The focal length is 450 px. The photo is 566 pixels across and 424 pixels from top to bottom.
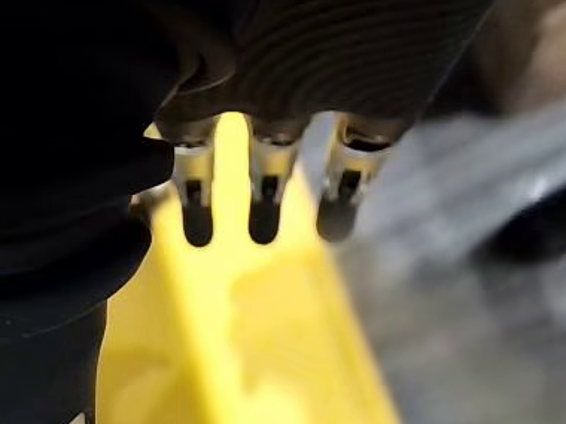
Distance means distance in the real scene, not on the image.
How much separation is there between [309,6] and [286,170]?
7.4 centimetres

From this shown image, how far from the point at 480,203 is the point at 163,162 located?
0.559 meters

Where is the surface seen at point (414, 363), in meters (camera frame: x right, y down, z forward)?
(0.159, 0.183, 0.546)

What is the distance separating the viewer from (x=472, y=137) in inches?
23.14

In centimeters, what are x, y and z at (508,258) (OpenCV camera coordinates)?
(25.3, 5.6, 54.9)

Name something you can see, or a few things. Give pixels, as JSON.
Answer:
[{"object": "yellow shelf", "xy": [239, 400]}]

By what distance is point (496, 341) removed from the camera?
20.91 inches

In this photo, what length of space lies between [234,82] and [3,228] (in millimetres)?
49

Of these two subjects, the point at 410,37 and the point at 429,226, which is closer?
the point at 410,37

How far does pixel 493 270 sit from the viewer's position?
55.0 centimetres

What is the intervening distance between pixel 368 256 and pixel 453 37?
1.719 feet

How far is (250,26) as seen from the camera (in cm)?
7.0

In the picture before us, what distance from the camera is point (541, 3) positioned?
0.438 meters

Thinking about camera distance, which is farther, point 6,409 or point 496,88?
point 496,88

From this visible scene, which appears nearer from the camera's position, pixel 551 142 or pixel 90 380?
pixel 90 380

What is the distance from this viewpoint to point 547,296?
0.530 m

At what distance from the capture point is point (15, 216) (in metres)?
0.050

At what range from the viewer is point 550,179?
1.829 feet
